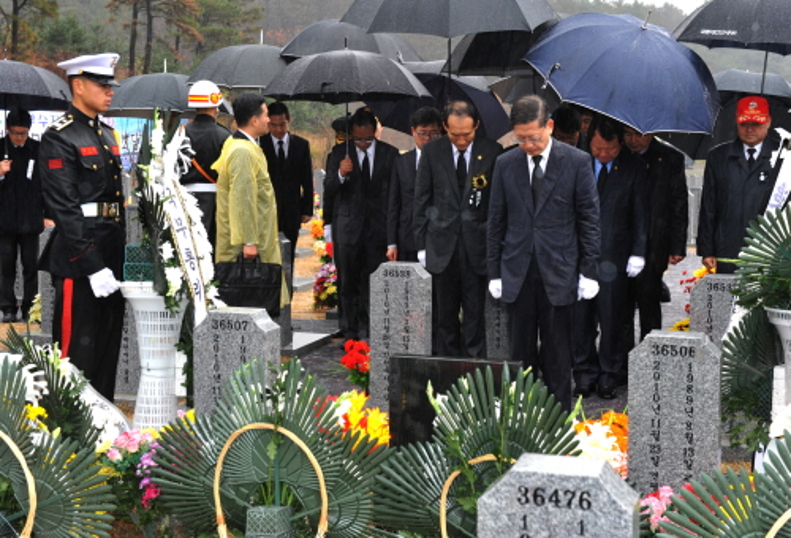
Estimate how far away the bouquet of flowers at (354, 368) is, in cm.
688.3
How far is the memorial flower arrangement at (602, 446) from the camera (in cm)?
489.1
